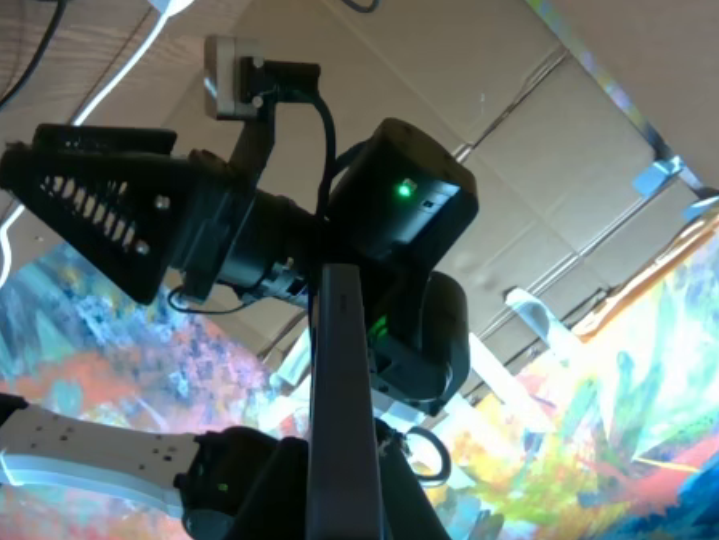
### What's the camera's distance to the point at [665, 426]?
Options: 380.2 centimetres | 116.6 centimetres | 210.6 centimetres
116.6 centimetres

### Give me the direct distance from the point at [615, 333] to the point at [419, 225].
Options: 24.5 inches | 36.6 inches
36.6 inches

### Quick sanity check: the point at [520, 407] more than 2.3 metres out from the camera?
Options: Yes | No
No

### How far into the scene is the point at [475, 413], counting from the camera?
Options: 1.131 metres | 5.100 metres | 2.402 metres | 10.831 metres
1.131 metres

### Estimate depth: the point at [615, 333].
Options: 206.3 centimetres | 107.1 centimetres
107.1 centimetres

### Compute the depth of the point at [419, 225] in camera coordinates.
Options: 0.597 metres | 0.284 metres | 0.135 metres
0.284 metres

